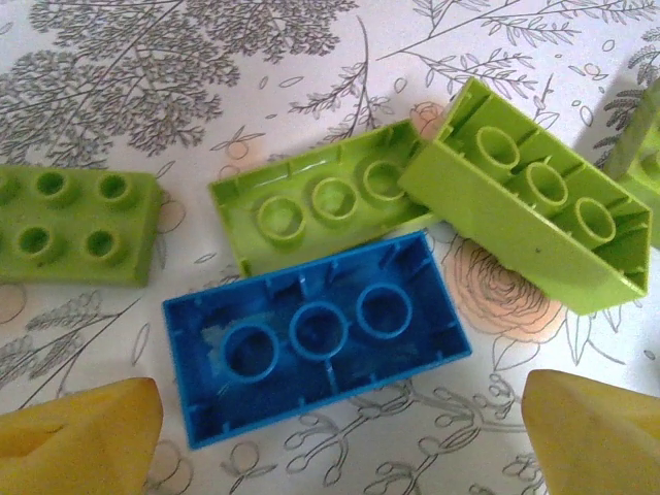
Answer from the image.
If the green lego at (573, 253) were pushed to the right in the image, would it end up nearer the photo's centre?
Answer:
No.
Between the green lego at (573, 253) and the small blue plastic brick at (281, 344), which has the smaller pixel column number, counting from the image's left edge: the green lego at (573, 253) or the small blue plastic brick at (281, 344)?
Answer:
The small blue plastic brick.
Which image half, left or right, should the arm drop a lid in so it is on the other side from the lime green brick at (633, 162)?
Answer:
Left.
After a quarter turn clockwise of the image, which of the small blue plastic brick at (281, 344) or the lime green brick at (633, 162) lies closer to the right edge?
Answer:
The lime green brick.
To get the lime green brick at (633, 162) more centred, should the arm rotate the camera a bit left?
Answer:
No.
